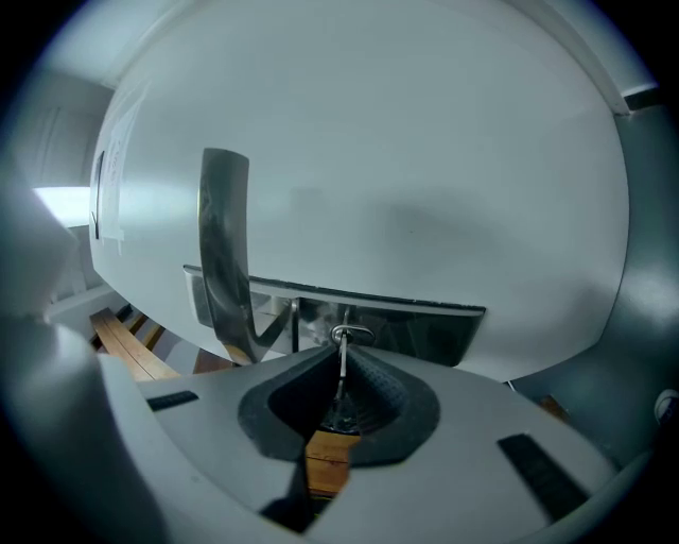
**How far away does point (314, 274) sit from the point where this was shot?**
13.4 centimetres.

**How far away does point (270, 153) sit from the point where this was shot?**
11.1 centimetres.

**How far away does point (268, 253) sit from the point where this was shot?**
13.3 centimetres.

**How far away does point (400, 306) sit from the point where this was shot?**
13.1 centimetres.

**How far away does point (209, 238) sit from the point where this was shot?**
6.3 centimetres.

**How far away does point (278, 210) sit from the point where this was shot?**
12.3 centimetres.

